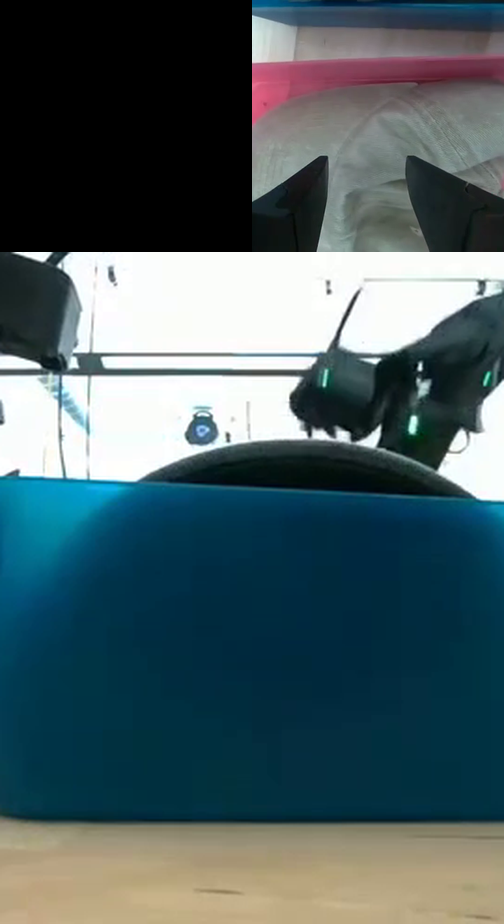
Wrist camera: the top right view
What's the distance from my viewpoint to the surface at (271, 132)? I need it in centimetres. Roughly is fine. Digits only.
14
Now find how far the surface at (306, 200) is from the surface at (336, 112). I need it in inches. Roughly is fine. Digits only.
3
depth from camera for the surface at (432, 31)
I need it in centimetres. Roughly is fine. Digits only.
18
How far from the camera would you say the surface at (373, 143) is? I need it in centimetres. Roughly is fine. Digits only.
14
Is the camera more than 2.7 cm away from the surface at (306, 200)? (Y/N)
Y
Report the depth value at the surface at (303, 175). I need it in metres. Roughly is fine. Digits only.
0.08
